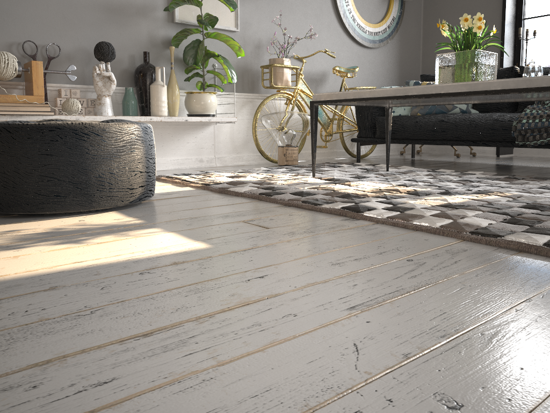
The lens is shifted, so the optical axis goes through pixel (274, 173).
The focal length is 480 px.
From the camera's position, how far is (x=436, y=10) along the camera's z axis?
5.34 m

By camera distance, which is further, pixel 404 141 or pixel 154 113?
pixel 404 141

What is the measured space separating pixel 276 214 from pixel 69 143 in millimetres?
777

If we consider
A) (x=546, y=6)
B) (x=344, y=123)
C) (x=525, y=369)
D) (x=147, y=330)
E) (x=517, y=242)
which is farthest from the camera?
(x=546, y=6)

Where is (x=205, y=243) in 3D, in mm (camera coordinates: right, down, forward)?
(-191, 193, 1312)

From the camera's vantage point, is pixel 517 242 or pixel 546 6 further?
pixel 546 6

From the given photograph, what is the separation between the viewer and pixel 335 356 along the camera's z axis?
26.3 inches

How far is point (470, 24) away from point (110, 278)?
2057mm

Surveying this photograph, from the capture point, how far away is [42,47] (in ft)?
9.82

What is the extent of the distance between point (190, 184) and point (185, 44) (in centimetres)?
148

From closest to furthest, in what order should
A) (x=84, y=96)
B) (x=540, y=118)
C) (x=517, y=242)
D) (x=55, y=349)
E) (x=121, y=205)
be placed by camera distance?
1. (x=55, y=349)
2. (x=517, y=242)
3. (x=121, y=205)
4. (x=540, y=118)
5. (x=84, y=96)

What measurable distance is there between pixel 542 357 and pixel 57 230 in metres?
1.33

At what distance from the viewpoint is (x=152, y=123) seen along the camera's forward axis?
137 inches

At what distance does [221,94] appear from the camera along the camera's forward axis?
12.3 ft

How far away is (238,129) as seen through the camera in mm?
3979

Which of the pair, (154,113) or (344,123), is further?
(344,123)

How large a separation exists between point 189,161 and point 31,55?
130 centimetres

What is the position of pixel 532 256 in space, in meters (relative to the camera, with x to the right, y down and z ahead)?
(0.64, 0.21, 1.18)

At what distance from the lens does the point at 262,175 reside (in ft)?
9.64

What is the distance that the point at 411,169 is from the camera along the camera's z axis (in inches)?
128

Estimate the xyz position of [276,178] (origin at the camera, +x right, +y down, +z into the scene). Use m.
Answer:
(0.01, 0.03, 2.72)

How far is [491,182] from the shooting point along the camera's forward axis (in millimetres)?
2608

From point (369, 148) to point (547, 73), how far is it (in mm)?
1735
